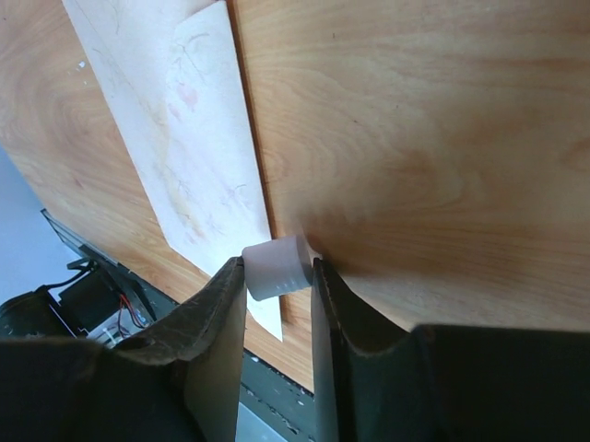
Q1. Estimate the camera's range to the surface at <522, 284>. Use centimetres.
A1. ~9.5 cm.

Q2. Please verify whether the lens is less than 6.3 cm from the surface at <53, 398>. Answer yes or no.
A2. Yes.

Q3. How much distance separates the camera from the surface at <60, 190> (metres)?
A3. ~0.453 m.

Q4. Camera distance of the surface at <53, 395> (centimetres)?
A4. ~3.0 cm.

